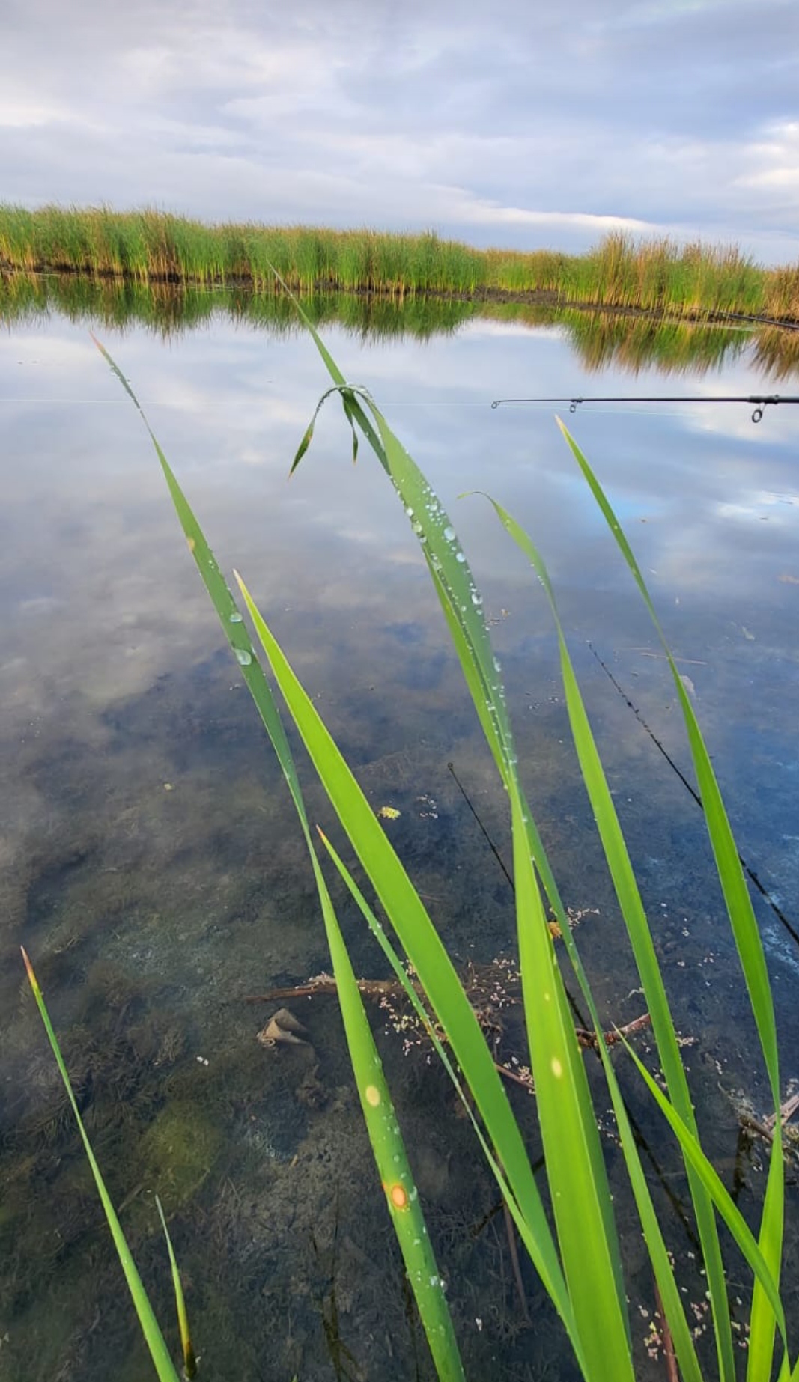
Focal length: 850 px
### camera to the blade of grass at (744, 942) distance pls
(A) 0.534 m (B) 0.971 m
(A)

